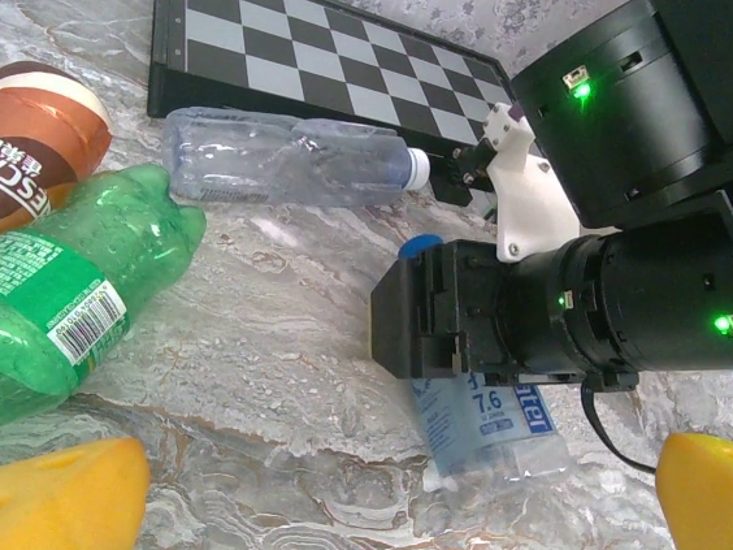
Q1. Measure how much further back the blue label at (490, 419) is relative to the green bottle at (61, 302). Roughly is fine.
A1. Close to 0.05 m.

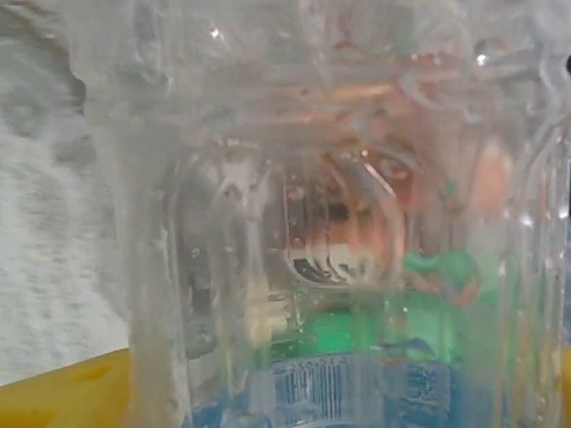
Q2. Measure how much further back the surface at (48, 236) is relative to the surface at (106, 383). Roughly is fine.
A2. Close to 0.13 m.

